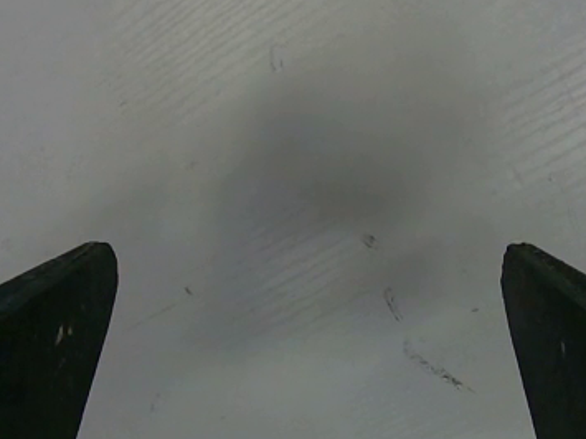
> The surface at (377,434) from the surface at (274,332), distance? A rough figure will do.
50 millimetres.
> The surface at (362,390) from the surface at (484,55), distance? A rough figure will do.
114 millimetres.
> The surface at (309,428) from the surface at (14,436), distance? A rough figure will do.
131 millimetres.
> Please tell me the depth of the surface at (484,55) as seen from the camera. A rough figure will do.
178 millimetres.
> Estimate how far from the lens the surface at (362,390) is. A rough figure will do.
216 millimetres.
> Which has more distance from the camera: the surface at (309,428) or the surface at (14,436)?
The surface at (309,428).
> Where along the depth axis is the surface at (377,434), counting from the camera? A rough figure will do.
221 millimetres.
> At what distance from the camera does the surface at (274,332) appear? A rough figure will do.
214 millimetres.
